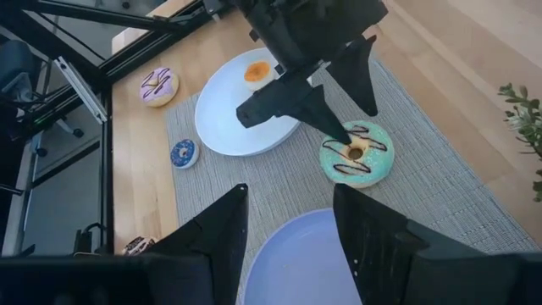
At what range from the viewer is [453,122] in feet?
1.046

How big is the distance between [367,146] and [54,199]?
90.94 inches

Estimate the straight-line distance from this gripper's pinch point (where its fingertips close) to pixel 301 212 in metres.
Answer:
0.241

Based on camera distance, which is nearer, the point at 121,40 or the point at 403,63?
the point at 403,63

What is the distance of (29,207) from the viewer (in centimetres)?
201.1

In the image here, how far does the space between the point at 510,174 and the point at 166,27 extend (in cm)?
63.1

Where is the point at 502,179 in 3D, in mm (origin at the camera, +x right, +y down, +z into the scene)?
(236, 26, 277)

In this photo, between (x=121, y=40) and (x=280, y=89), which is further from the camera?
(x=121, y=40)

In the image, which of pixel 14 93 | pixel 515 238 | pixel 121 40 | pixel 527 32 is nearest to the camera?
pixel 515 238

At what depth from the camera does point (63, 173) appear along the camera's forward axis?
2.011 meters

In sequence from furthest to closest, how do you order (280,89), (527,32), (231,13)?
(231,13) > (527,32) > (280,89)

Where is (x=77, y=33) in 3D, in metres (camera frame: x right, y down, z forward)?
(-0.403, -0.252, 0.569)

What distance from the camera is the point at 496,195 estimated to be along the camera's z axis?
0.273 meters

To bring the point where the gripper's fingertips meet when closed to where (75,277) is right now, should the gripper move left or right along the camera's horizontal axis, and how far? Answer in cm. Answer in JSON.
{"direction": "left", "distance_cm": 3.6}

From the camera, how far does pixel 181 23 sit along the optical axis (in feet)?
1.948

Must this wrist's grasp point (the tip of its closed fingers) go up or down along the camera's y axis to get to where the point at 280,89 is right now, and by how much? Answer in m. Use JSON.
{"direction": "up", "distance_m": 0.072}

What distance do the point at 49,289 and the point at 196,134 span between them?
1.465 feet

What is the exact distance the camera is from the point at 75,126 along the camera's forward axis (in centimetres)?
218.6

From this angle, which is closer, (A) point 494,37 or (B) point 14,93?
(A) point 494,37

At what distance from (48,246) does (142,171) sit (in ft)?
5.940

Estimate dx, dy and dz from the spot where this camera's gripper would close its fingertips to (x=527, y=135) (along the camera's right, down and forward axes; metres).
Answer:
(0.151, -0.030, 0.063)

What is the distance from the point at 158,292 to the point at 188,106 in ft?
1.641

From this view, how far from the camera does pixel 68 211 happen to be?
179.7 centimetres

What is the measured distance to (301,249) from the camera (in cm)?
31.6

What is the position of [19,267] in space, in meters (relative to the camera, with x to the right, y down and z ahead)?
(-0.032, 0.015, 0.035)

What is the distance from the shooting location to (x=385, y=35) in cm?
40.7

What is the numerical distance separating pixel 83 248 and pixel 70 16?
0.416 metres
